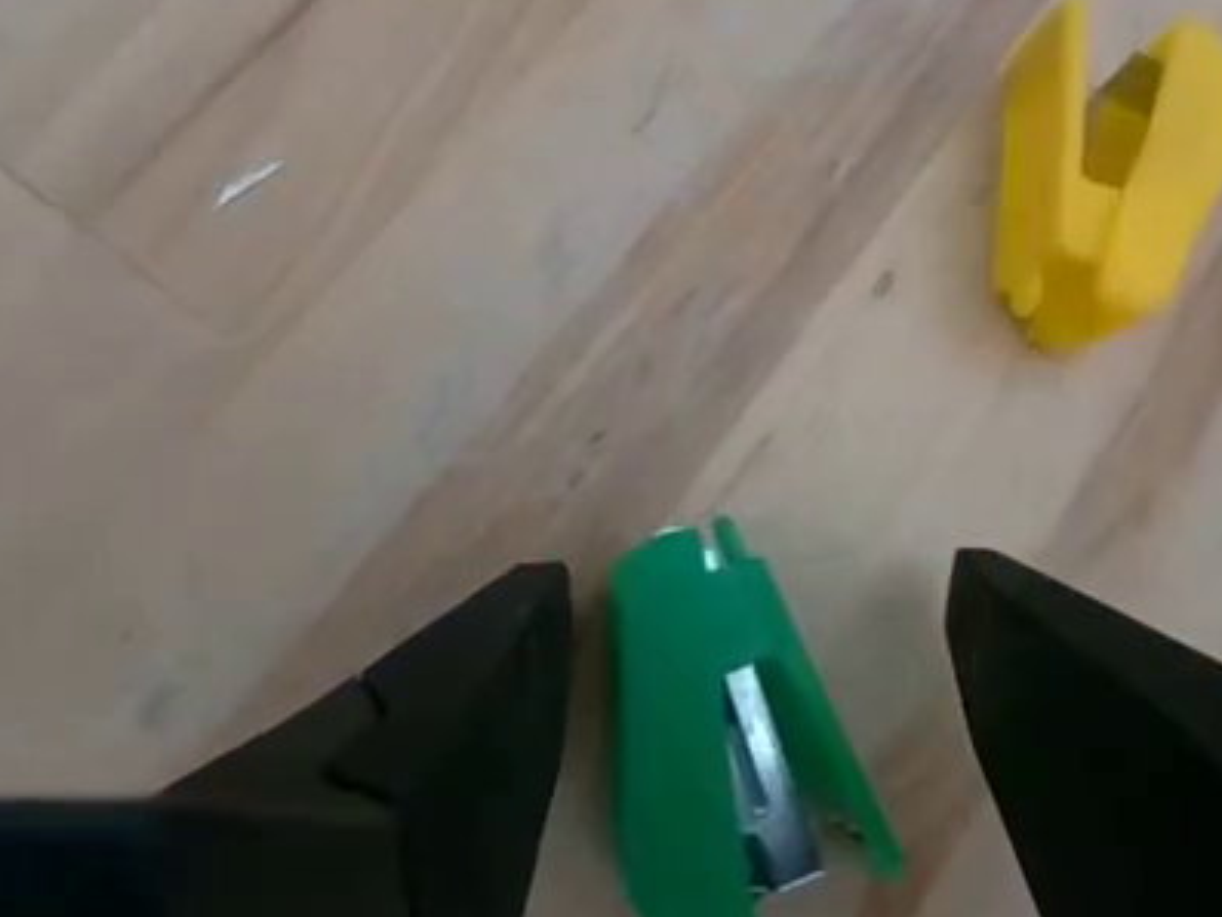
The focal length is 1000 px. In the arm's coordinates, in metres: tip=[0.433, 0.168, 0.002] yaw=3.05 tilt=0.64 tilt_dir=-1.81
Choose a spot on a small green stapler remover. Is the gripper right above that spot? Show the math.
Small green stapler remover: pixel (731, 740)
Where the gripper would land: (754, 588)
Error right in the picture: about -0.005 m
Error up in the picture: about -0.015 m
Picture right, in the arm's axes = (cos(yaw), sin(yaw)) = (cos(3.05), sin(3.05)) = (-0.996, 0.091)
Picture up, in the arm's axes = (-sin(yaw), cos(yaw)) = (-0.091, -0.996)
Move = error right * picture right + error up * picture up = -0.005 * (-0.996, 0.091) + (-0.015) * (-0.091, -0.996) = (0.006, 0.014) m
Target = tip + move = (0.433, 0.168) + (0.006, 0.014) = (0.439, 0.182) m
Distance to move = sqrt(0.006^2 + 0.014^2) = 0.015 m
Lined up (within 0.02 m)? 0.015 < 0.02, so yes
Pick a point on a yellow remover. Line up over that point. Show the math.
Yellow remover: pixel (1109, 170)
Where the gripper would land: (754, 588)
Error right in the picture: about 0.041 m
Error up in the picture: about 0.047 m
Picture right, in the arm's axes = (cos(yaw), sin(yaw)) = (cos(3.05), sin(3.05)) = (-0.996, 0.091)
Picture up, in the arm's axes = (-sin(yaw), cos(yaw)) = (-0.091, -0.996)
Move = error right * picture right + error up * picture up = 0.041 * (-0.996, 0.091) + 0.047 * (-0.091, -0.996) = (-0.045, -0.043) m
Target = tip + move = (0.433, 0.168) + (-0.045, -0.043) = (0.388, 0.125) m
Distance to move = sqrt((-0.045)^2 + (-0.043)^2) = 0.062 m
Lined up already (within 0.02 m)? 0.062 >= 0.02, so no
